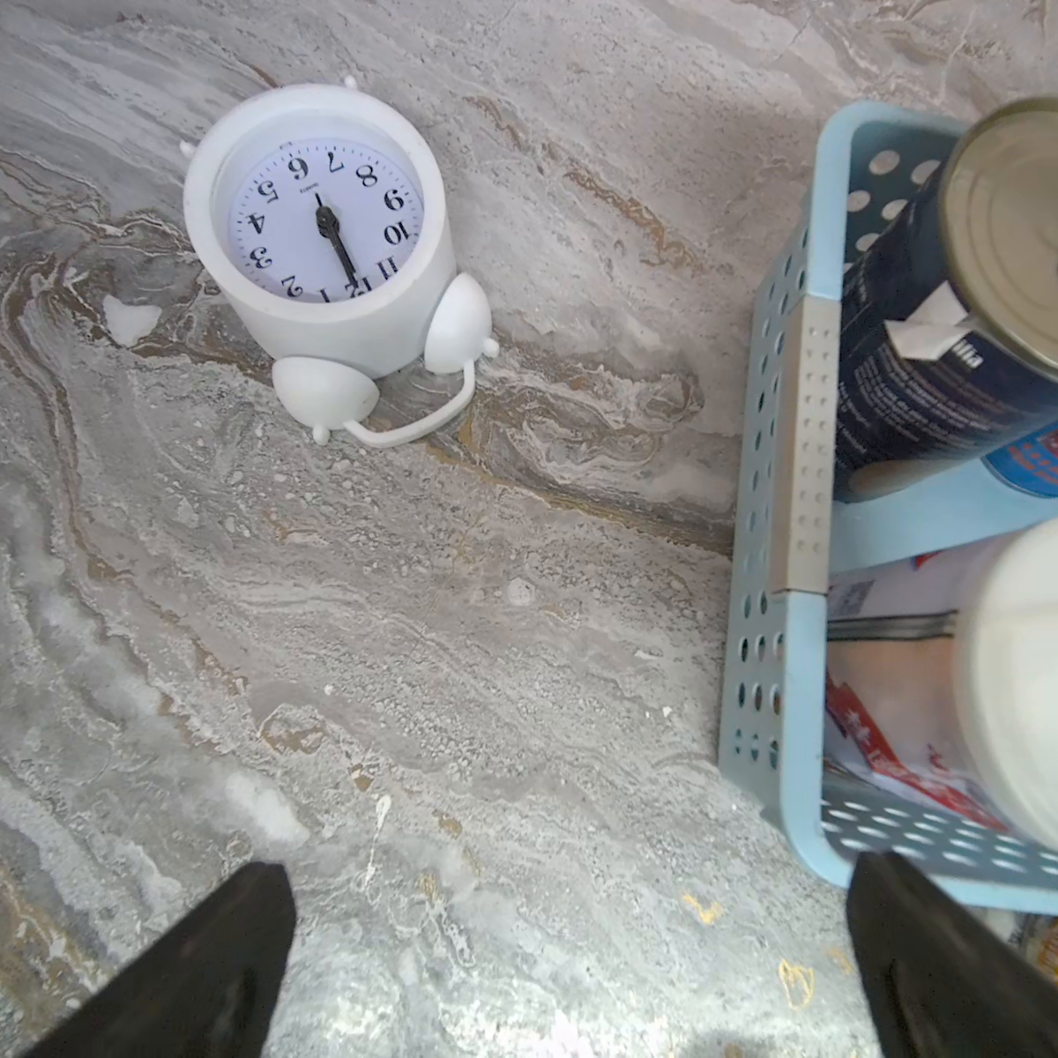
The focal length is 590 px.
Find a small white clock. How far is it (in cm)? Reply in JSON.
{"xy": [324, 238], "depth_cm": 21.1}
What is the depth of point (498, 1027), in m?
0.201
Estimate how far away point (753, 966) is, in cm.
21.3
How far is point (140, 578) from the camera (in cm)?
21.2
